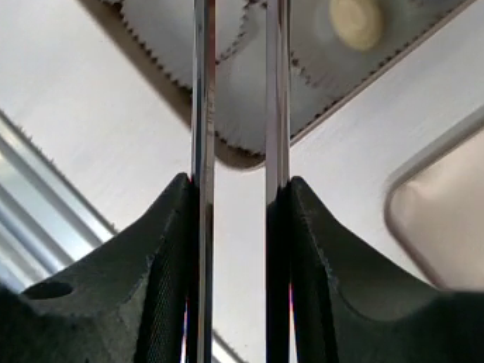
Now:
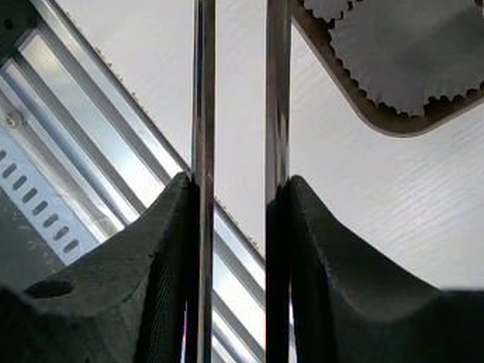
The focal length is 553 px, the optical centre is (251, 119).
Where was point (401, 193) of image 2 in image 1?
hidden
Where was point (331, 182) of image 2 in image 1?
[220, 218]
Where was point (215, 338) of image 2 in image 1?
out of view
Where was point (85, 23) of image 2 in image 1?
[6, 105]
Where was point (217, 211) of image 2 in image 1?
hidden
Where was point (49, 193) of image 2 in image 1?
out of view
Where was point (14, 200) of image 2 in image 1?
out of view
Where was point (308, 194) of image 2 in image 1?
on the gripper
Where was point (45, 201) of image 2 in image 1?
out of view
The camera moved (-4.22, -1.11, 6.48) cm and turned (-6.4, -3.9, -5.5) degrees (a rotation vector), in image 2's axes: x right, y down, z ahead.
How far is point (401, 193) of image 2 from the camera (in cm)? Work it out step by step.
Match in image 1: hidden, so can't triangulate
Depth by eye ~ 28.1 cm
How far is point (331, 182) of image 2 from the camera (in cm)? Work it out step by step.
Match in image 1: (220, 218)
Lens distortion: small
With the camera's turn undone = (220, 218) rotated by (6.4, 3.9, 5.5) degrees = (252, 154)
Disparity in x = 252 - 331 = -79 px
Pixels from centre = 252 - 251 = 1 px
Depth = (focal length * move right - pixels from centre * move ahead) / disparity = (553 * (-4.22) - 1 * 6.48) / (-79) = (-2333.66 - 6.48) / (-79) = -2340.14 / (-79) = 29.6 cm
